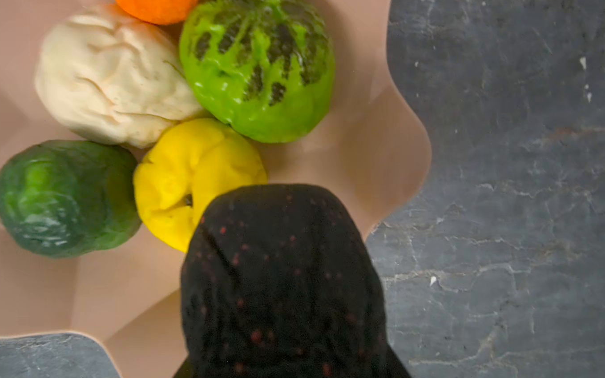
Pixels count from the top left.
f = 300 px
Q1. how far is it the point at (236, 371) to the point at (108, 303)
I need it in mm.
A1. 150mm

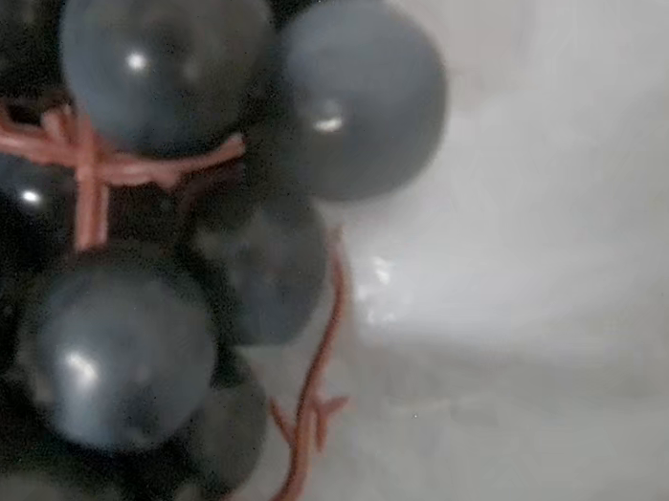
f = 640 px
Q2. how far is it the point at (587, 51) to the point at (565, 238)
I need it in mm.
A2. 26mm

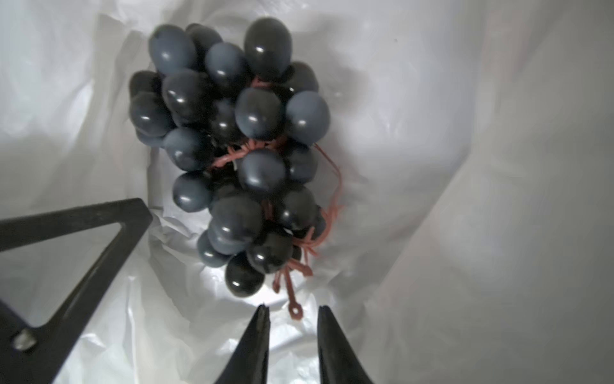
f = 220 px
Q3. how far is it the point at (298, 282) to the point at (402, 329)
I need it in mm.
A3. 58mm

